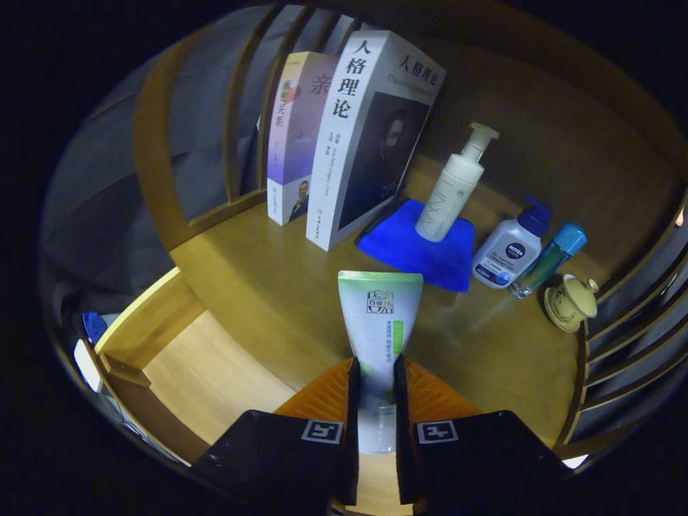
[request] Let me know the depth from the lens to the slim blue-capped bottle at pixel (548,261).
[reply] approximately 191 millimeters
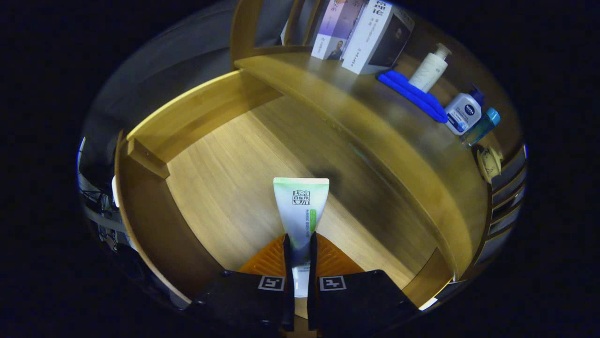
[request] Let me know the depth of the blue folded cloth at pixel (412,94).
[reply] approximately 156 millimeters
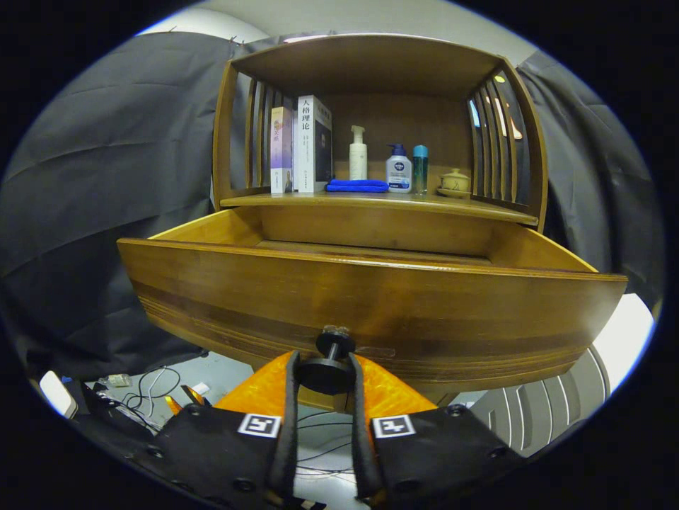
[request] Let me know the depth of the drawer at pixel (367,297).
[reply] approximately 133 millimeters
